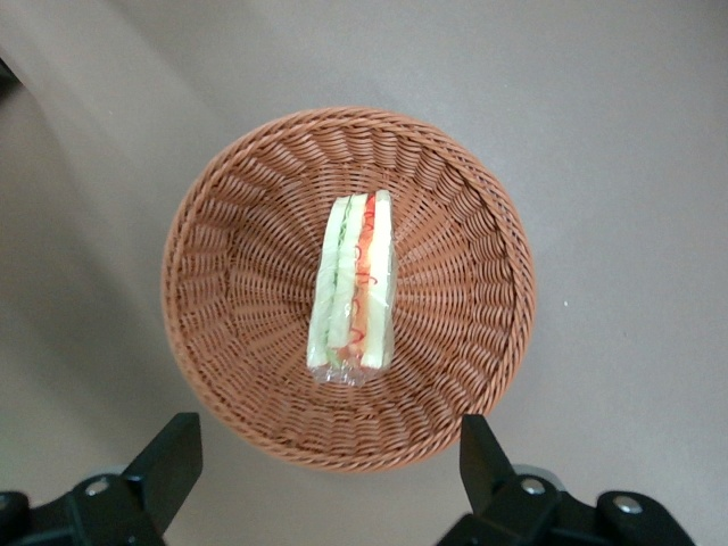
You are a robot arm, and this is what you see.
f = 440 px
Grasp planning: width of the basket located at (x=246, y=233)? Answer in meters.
0.289 m.
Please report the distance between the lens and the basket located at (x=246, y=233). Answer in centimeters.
38.3 cm.
